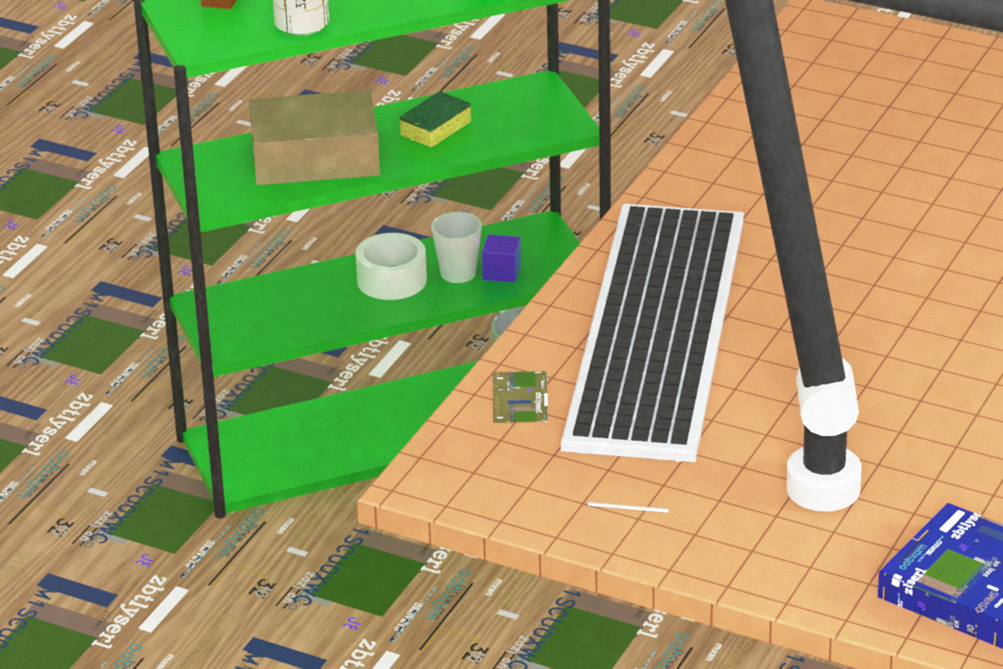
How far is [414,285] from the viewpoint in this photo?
14.943 feet

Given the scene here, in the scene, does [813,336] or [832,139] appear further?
[832,139]

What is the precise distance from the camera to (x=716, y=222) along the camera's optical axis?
3452 mm

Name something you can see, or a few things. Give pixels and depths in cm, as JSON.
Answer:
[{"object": "keyboard", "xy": [655, 334], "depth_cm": 327.6}, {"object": "card", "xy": [519, 397], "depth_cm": 322.0}]

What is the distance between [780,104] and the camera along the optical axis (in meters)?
2.824

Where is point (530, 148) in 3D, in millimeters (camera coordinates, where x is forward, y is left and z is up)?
(4428, -40, 253)

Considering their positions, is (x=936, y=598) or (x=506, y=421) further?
(x=506, y=421)

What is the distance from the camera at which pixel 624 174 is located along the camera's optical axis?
17.356ft

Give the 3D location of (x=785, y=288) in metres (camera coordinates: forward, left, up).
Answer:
(2.942, -0.256, 0.041)

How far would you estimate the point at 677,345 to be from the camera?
326.0cm

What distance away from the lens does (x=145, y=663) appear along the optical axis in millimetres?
4304

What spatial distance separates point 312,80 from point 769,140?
9.161ft

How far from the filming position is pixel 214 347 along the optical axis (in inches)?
175.80

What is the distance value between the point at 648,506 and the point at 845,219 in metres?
0.545

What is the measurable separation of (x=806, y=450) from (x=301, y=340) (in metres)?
1.539

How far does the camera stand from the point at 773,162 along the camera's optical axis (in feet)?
9.367

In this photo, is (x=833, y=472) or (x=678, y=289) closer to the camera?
(x=833, y=472)

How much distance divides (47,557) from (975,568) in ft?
6.185
